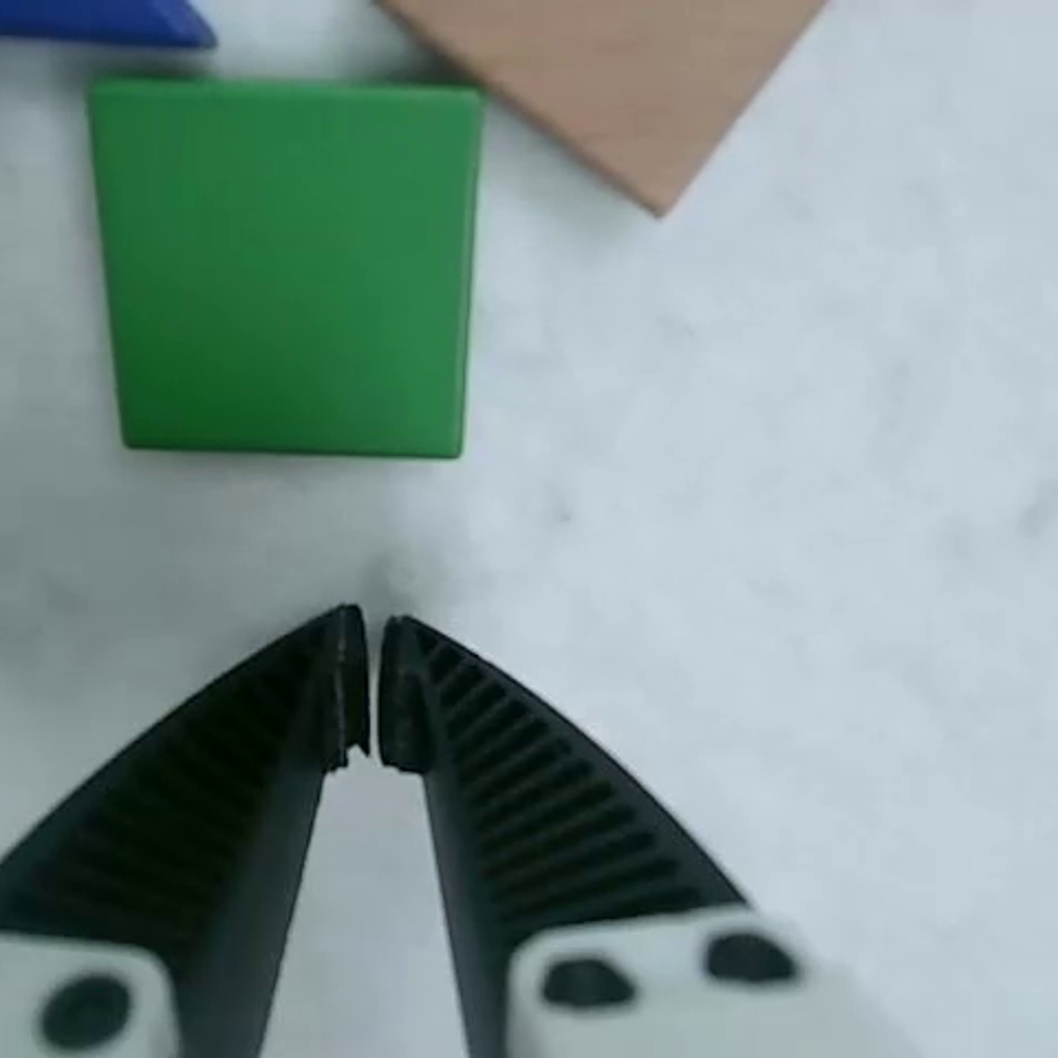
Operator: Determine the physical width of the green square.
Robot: ~3.6 cm
